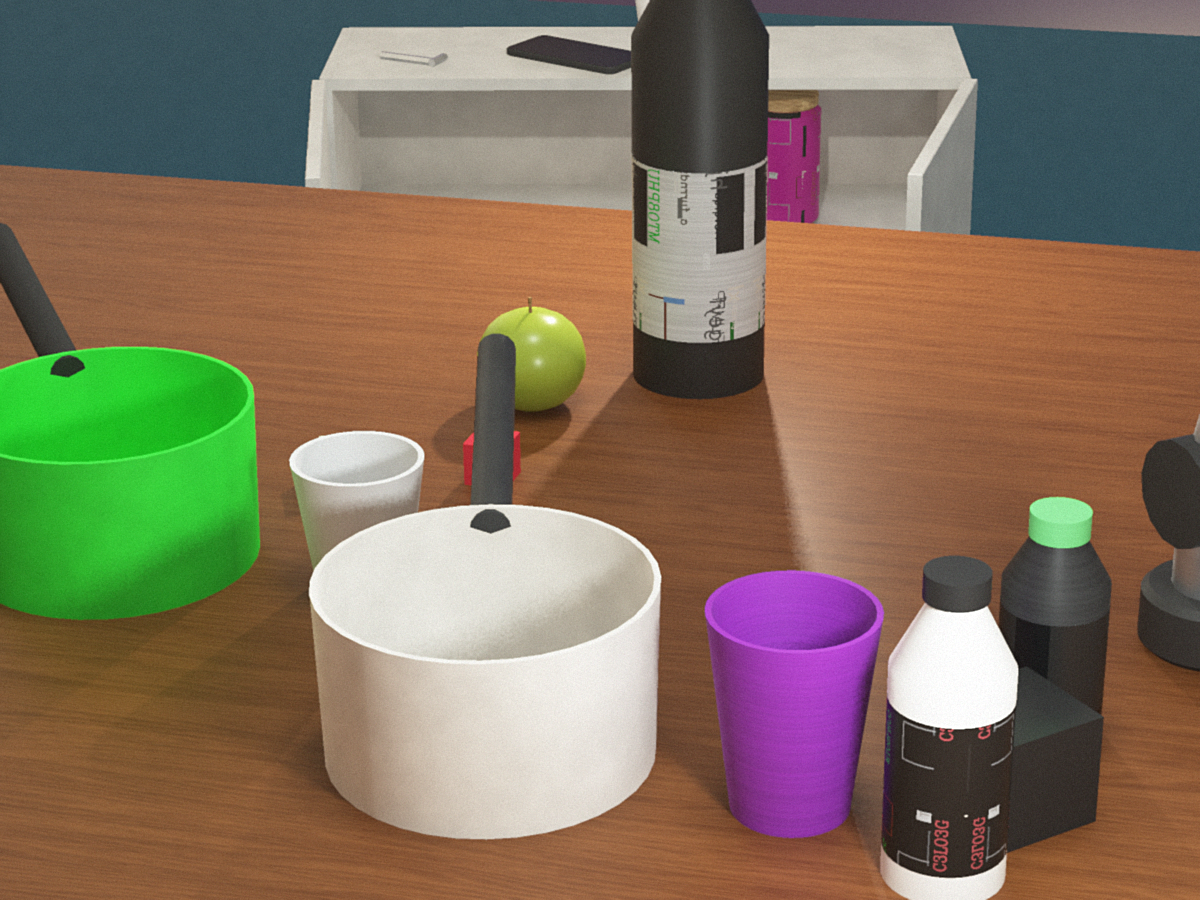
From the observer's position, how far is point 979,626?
1.121 m

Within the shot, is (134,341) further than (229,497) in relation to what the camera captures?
Yes

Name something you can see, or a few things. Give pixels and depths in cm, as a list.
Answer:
- cup (792, 695): 117.2 cm

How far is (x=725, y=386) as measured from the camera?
1698 mm

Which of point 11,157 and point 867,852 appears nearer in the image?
point 867,852

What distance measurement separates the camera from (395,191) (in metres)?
2.980

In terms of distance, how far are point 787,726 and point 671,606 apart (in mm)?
256

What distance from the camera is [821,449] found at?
1.622m

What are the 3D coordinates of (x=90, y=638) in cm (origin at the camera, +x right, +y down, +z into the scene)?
(-27.6, 10.2, 140.3)

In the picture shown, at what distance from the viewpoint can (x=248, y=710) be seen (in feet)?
4.361

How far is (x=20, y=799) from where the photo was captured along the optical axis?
4.109 ft

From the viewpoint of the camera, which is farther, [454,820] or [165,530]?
[165,530]

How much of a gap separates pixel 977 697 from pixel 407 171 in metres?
1.967

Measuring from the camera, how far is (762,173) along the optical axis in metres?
1.662

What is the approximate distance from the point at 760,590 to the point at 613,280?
2.307ft

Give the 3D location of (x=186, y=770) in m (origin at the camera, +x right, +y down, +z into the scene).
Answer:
(-0.204, 0.158, 1.276)

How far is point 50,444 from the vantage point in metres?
1.541

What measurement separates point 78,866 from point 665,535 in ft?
1.457
